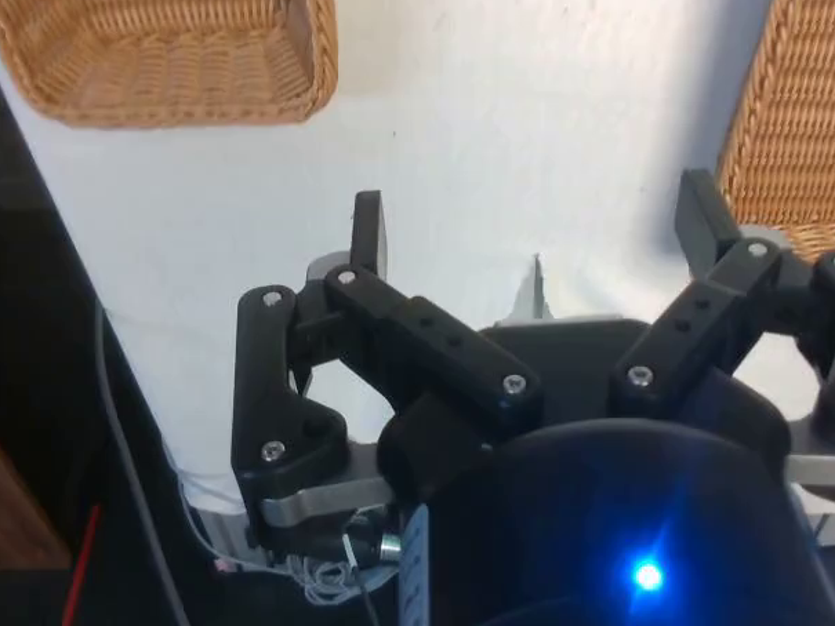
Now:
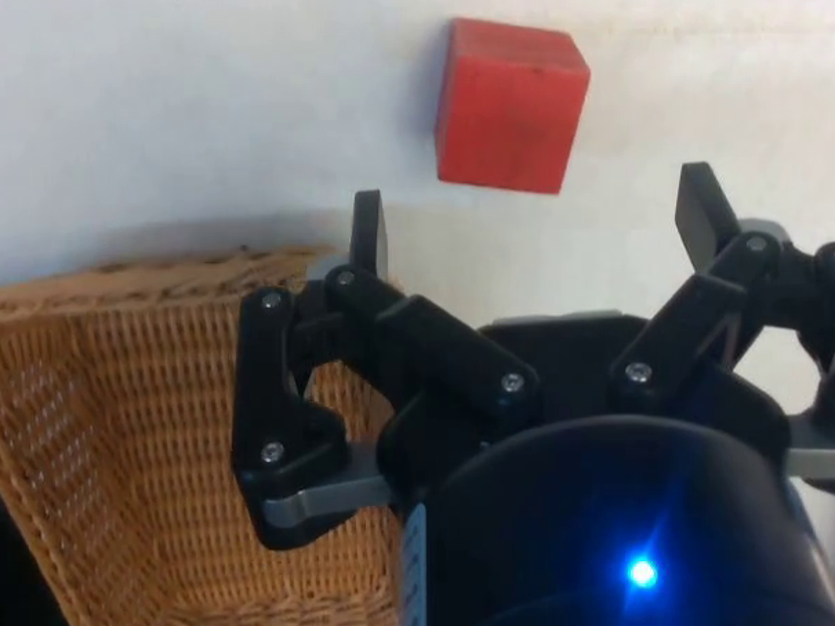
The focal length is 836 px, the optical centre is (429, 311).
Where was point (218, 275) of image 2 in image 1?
out of view
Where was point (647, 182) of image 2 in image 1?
out of view
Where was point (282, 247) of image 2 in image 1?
out of view
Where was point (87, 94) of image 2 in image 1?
out of view
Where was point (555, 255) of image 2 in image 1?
out of view
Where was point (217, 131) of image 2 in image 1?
out of view
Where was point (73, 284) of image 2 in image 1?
out of view
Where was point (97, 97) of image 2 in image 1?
out of view
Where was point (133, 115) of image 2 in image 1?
out of view
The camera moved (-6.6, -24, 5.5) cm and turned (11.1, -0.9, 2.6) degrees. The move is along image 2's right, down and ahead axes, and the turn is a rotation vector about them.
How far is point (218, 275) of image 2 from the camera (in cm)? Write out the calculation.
In image 1: out of view, so can't triangulate
Estimated depth ≈ 33.3 cm
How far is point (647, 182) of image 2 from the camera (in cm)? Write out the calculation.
In image 1: out of view, so can't triangulate
Estimated depth ≈ 38.3 cm
